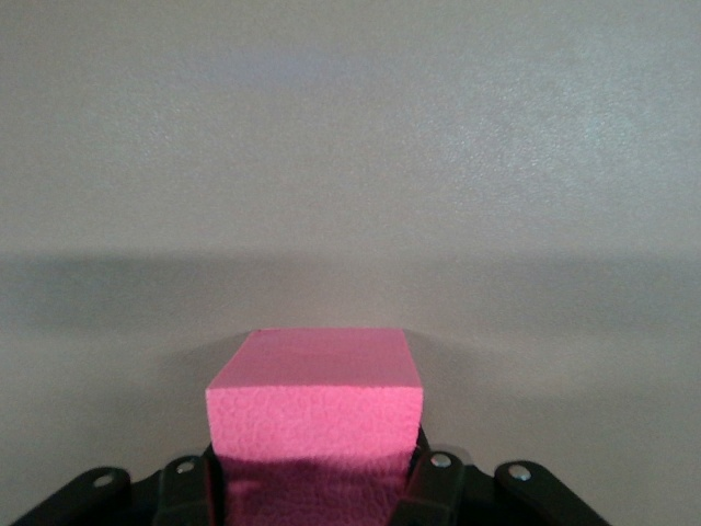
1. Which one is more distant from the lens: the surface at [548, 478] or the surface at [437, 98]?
When the surface at [548, 478] and the surface at [437, 98] are compared by camera distance, the farther is the surface at [437, 98].
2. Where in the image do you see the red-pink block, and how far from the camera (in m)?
[315, 404], 0.115 m
